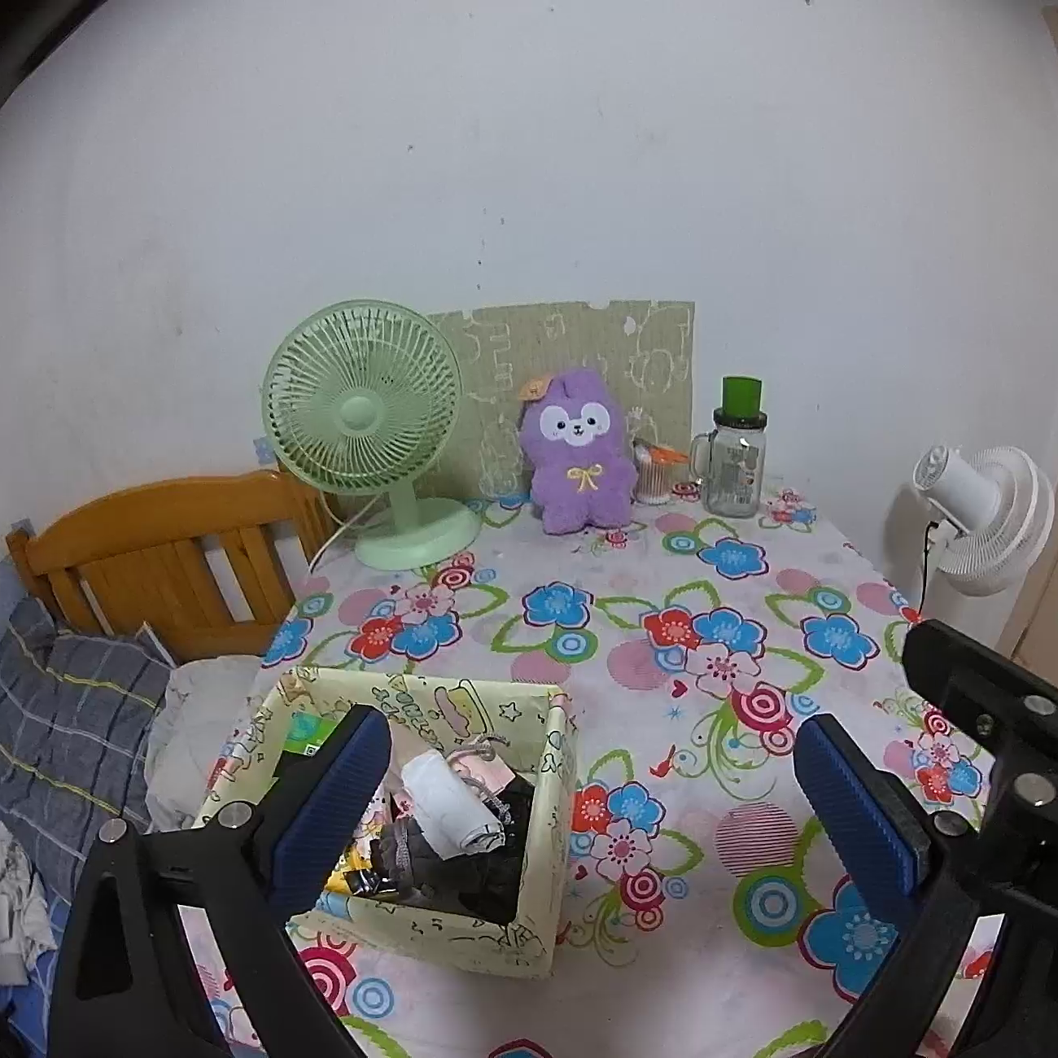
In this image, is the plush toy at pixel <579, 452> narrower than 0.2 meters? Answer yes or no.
yes

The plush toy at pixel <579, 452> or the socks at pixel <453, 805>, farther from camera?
the plush toy

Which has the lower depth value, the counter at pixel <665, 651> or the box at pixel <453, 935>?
the box

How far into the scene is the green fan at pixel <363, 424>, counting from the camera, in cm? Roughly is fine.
approximately 45 centimeters

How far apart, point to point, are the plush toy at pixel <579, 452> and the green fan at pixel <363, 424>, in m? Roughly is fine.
approximately 0.28 meters

